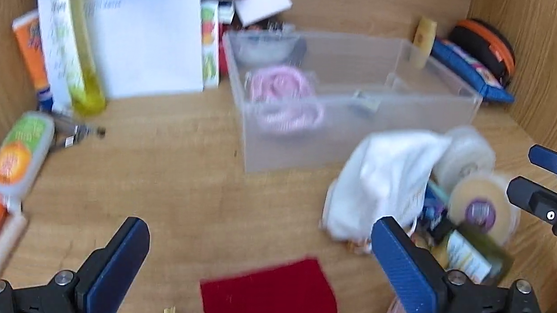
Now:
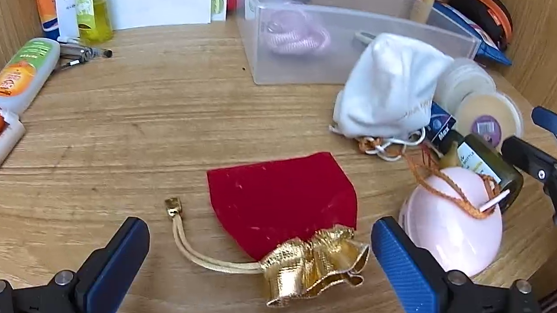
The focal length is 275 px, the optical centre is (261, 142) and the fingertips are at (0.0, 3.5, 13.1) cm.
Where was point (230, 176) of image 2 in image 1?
[221, 288]
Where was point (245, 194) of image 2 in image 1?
[234, 309]
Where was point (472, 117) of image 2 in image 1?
[466, 200]
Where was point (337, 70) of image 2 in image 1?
[332, 145]
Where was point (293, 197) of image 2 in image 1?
[277, 312]
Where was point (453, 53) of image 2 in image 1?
[451, 120]
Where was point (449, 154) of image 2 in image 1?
[441, 244]
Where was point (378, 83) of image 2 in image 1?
[366, 195]
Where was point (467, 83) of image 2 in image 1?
[464, 159]
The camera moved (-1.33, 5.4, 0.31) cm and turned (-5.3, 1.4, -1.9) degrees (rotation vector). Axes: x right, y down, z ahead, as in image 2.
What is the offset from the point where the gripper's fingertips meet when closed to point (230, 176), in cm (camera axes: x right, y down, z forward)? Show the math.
Match in image 1: (221, 288)
Lens distortion: too large to triangulate
Depth: about 15.1 cm
Right of the camera = (x - centre x) * depth / focal length = (230 - 261) * 15.1 / 275 = -1.7 cm
Down from the camera = (y - centre y) * depth / focal length = (176 - 142) * 15.1 / 275 = 1.9 cm
From the fingertips = (right, down, depth) - fingertips = (-1.7, 1.9, 15.1) - (0.0, 3.5, 13.1) = (-1.7, -1.6, 2.0) cm
Would the fingertips close on that exact spot? no
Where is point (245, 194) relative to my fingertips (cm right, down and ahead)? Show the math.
Match in image 1: (234, 309)
Lens distortion: too large to triangulate
Depth: about 14.0 cm
Right of the camera = (x - centre x) * depth / focal length = (245 - 261) * 14.0 / 275 = -0.8 cm
Down from the camera = (y - centre y) * depth / focal length = (194 - 142) * 14.0 / 275 = 2.6 cm
From the fingertips = (right, down, depth) - fingertips = (-0.8, 2.6, 14.0) - (0.0, 3.5, 13.1) = (-0.8, -0.9, 0.9) cm
Would the fingertips close on that exact spot? maybe
